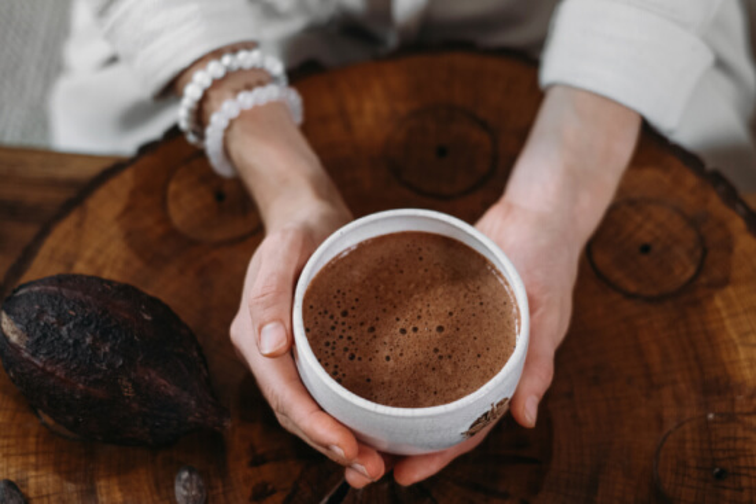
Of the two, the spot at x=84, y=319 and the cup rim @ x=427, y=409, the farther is the spot at x=84, y=319.
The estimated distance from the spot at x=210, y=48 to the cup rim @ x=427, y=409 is 269 mm.
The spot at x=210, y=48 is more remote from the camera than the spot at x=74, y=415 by 100 mm.
